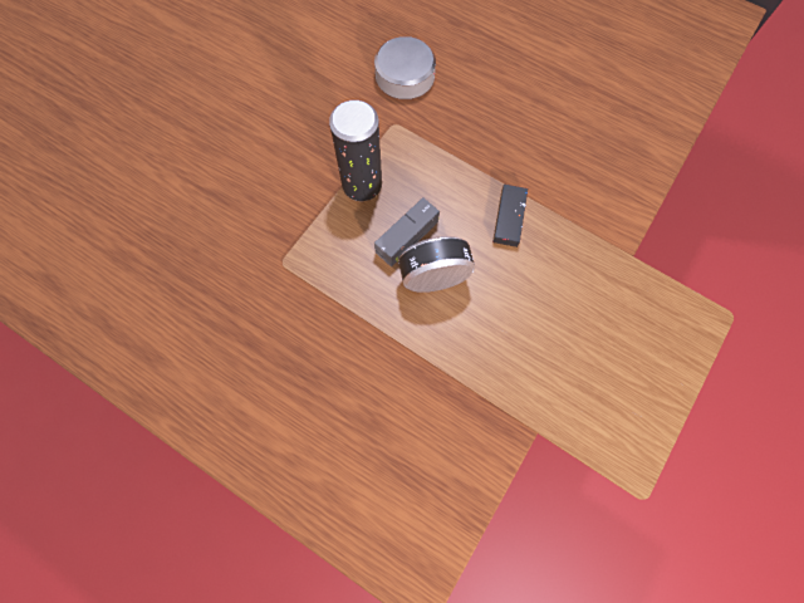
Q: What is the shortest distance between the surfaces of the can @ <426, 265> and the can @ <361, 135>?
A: 10.7 centimeters
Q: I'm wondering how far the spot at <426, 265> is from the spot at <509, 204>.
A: 17.0 centimeters
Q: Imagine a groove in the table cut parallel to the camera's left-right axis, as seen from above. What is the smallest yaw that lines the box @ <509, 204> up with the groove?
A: 78 degrees
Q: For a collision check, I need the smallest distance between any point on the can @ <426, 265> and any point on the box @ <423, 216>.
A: 1.3 centimeters
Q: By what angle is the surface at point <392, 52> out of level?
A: 0 degrees
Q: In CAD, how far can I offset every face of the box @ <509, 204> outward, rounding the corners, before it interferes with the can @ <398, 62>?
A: 18.4 centimeters
